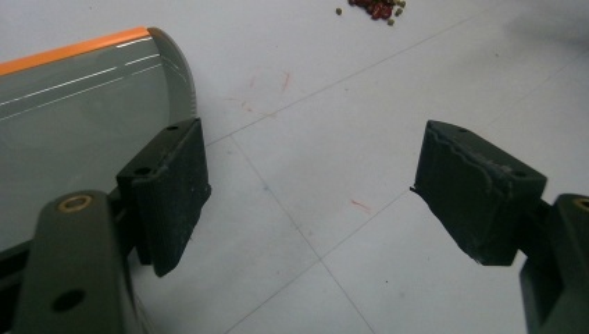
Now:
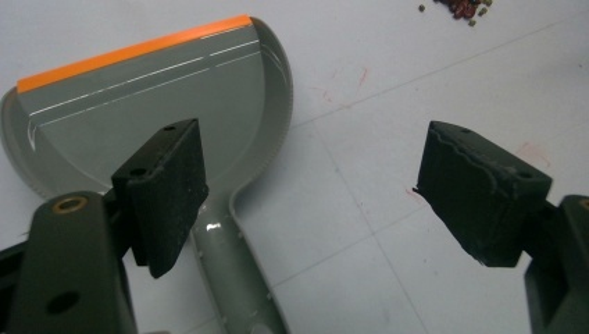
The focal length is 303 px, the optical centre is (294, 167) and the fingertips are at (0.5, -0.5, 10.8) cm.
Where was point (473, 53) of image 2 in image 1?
[397, 50]
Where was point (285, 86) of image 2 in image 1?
[189, 100]
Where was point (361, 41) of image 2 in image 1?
[280, 45]
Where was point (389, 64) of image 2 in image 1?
[313, 67]
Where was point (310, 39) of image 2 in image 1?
[221, 48]
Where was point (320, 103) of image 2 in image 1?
[238, 115]
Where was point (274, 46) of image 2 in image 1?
[175, 57]
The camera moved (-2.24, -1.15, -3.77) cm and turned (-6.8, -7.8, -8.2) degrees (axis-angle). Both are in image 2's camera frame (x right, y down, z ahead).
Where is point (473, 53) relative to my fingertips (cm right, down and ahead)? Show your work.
In image 1: (397, 50)
Lens distortion: small
Without the rotation = (397, 50) rotated by (6.8, 7.8, 8.2) degrees = (474, 19)
Shift in y = 19 - 53 = -34 px
Pixels from centre = 19 - 167 = -148 px
Depth = (focal length * move down - pixels from centre * move ahead) / shift = (303 * (-1.15) - (-148) * (-3.77)) / (-34) = (-348.45 - 557.96) / (-34) = -906.41 / (-34) = 26.7 cm
Right of the camera = (x - centre x) * depth / focal length = (473 - 294) * 26.7 / 303 = 15.8 cm
Down from the camera = (y - centre y) * depth / focal length = (53 - 167) * 26.7 / 303 = -10.0 cm
Offset = (right, down, depth) - fingertips = (15.8, -10.0, 26.7) - (0.5, -0.5, 10.8) = (15.3, -9.5, 15.9) cm
Between the fingers? no
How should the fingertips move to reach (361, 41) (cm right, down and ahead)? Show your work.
In image 1: (280, 45)
Lens distortion: small
Without the rotation = (280, 45) rotated by (6.8, 7.8, 8.2) degrees = (343, 2)
Shift in y = 2 - 41 = -39 px
Pixels from centre = 2 - 167 = -165 px
Depth = (focal length * move down - pixels from centre * move ahead) / shift = (303 * (-1.15) - (-165) * (-3.77)) / (-39) = (-348.45 - 622.05) / (-39) = -970.5 / (-39) = 24.9 cm
Right of the camera = (x - centre x) * depth / focal length = (361 - 294) * 24.9 / 303 = 5.5 cm
Down from the camera = (y - centre y) * depth / focal length = (41 - 167) * 24.9 / 303 = -10.4 cm
Offset = (right, down, depth) - fingertips = (5.5, -10.4, 24.9) - (0.5, -0.5, 10.8) = (5.0, -9.9, 14.1) cm
Between the fingers? no
